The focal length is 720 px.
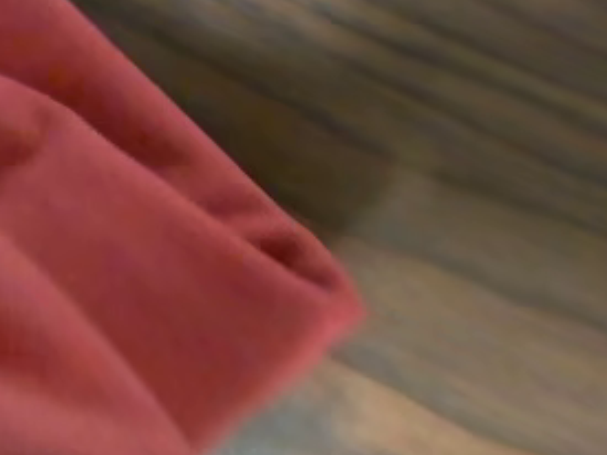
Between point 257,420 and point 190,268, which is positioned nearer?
point 190,268

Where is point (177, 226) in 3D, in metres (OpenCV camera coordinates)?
(-0.022, 0.000, 0.122)

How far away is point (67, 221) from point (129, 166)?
0.58 inches

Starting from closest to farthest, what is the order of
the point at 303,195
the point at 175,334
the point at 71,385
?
the point at 71,385
the point at 175,334
the point at 303,195

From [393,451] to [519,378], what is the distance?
0.03 m

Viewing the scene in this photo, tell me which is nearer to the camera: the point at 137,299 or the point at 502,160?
the point at 137,299

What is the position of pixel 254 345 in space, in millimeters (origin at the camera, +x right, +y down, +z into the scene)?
(-9, 20, 121)

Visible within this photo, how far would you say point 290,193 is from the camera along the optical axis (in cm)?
14.6

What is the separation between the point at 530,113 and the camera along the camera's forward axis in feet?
0.49

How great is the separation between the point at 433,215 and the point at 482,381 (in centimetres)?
3.8

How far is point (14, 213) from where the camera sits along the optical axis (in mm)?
122

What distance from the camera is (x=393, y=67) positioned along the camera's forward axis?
145mm

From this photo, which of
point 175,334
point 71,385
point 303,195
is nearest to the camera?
point 71,385

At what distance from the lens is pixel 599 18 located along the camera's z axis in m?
0.15

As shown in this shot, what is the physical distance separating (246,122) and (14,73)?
0.04 m

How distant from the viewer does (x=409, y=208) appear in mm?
150

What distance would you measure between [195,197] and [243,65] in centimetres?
2.8

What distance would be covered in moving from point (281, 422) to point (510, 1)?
3.75 inches

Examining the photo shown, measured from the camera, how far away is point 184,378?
0.12 meters

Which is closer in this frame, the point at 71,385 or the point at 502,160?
the point at 71,385

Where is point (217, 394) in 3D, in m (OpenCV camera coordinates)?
(-0.015, 0.028, 0.119)

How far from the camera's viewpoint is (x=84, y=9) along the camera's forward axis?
0.445 feet

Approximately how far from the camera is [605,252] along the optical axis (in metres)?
0.16
